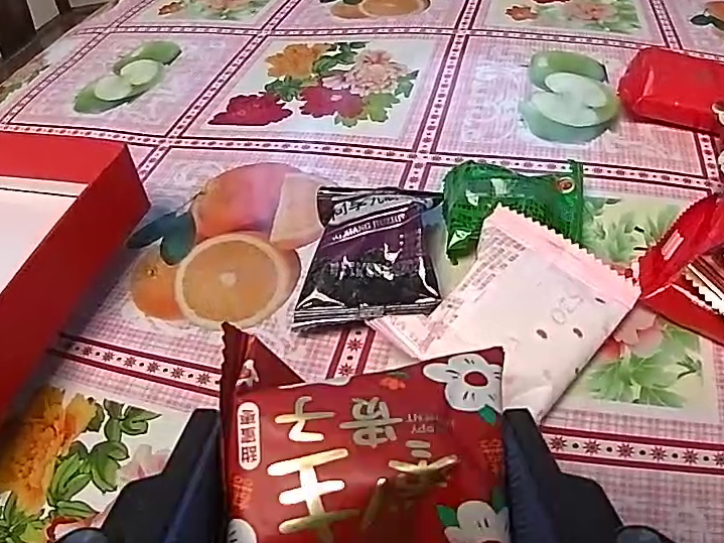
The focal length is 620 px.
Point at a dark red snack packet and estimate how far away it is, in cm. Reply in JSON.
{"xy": [391, 463], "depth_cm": 9.5}
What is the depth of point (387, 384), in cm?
10.8
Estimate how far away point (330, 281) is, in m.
0.188
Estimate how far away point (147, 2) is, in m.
0.410
